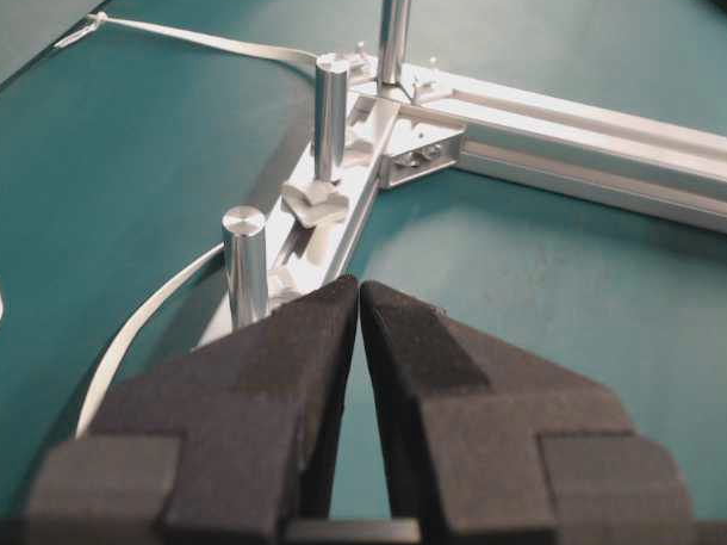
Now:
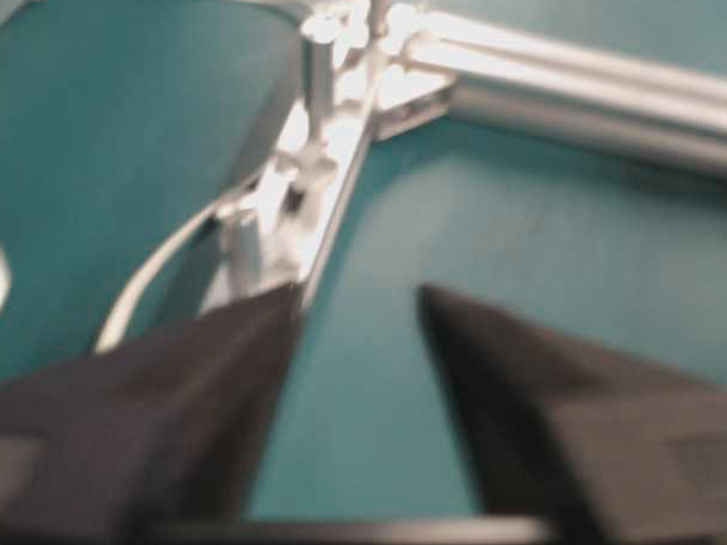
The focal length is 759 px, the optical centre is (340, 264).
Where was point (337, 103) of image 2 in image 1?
[348, 145]
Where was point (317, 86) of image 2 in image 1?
[328, 120]
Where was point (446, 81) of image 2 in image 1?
[455, 130]
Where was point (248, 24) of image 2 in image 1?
[261, 79]
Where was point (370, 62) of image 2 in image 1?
[380, 109]
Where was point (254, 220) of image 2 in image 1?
[262, 236]
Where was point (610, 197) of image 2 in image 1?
[624, 250]
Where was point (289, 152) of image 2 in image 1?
[298, 187]
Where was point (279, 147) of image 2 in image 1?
[289, 183]
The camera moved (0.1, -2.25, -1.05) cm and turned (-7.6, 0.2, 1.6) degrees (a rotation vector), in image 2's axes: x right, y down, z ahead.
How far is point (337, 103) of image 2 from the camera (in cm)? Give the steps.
In image 1: (348, 145)
Lens distortion: small
Without the rotation = (348, 145) rotated by (7.6, -0.2, -1.6) degrees = (341, 39)
Shift in y = 39 - 103 = -64 px
Pixels from centre = 39 - 264 = -225 px
Depth = (focal length * move down - pixels from centre * move ahead) / shift = (759 * (-2.25) - (-225) * (-1.05)) / (-64) = (-1707.75 - 236.25) / (-64) = -1944 / (-64) = 30.4 cm
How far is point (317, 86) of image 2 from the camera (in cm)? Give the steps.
In image 1: (328, 120)
Lens distortion: small
Without the rotation = (328, 120) rotated by (7.6, -0.2, -1.6) degrees = (319, 13)
Shift in y = 13 - 86 = -73 px
Pixels from centre = 13 - 264 = -251 px
Depth = (focal length * move down - pixels from centre * move ahead) / shift = (759 * (-2.25) - (-251) * (-1.05)) / (-73) = (-1707.75 - 263.55) / (-73) = -1971.3 / (-73) = 27.0 cm
